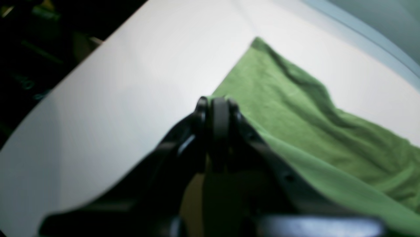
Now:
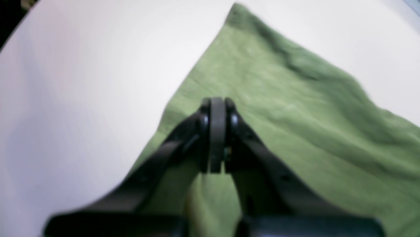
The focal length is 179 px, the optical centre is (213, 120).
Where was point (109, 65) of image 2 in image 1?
[185, 62]
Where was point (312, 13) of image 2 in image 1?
[300, 46]
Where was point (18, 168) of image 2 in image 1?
[136, 112]
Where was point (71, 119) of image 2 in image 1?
[164, 89]
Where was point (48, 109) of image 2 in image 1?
[151, 83]
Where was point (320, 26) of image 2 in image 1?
[304, 54]
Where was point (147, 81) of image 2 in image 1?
[207, 73]
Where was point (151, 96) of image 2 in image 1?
[210, 82]
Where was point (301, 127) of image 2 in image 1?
[294, 107]
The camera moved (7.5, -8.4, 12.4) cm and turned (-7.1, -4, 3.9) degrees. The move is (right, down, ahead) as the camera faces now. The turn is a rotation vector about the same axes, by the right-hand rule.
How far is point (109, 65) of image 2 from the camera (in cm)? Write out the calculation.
Match in image 1: (185, 62)
Lens distortion: small
With the camera's turn undone = (185, 62) rotated by (7.1, 4, -3.9) degrees = (192, 39)
Shift in x = 192 − 109 = 83 px
Pixels from centre = 192 − 213 = -21 px
Depth = (focal length × move right − pixels from centre × move ahead) / shift = (179 × 7.5 − (-21) × 12.4) / 83 = (1342.5 − (-260.4)) / 83 = 1602.9 / 83 = 19.3 cm
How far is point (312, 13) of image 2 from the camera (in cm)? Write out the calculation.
Match in image 1: (300, 46)
Lens distortion: small
With the camera's turn undone = (300, 46) rotated by (7.1, 4, -3.9) degrees = (316, 8)
Shift in y = 8 − 13 = -5 px, too small to triangulate
Estimated depth ≈ 23.8 cm
